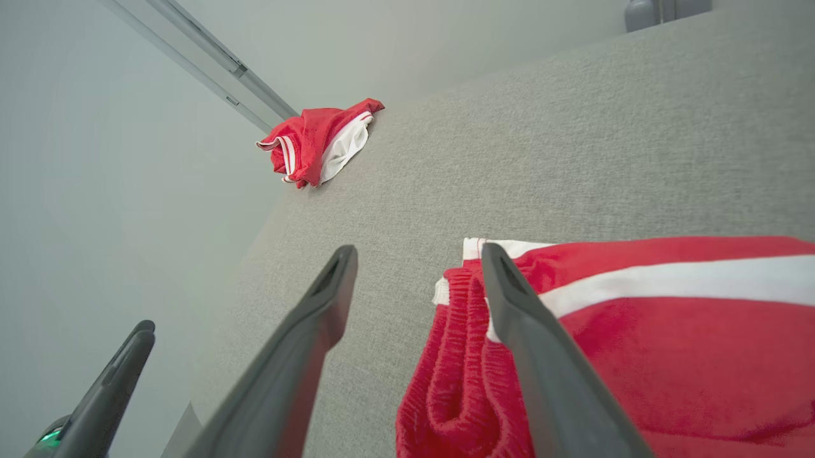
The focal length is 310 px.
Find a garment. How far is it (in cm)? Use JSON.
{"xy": [312, 142], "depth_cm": 42.1}
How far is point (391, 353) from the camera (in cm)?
22.7
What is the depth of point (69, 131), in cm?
70.7
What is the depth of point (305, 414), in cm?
6.7
